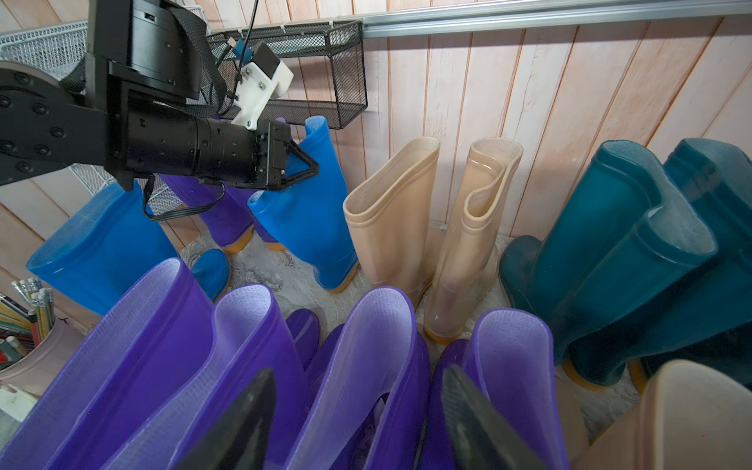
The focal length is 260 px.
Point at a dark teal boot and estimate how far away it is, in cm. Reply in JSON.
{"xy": [630, 237], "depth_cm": 22.4}
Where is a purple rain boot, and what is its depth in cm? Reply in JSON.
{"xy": [228, 219], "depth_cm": 59.4}
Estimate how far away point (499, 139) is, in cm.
32.4
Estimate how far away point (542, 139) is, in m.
0.468
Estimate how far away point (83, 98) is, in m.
0.188
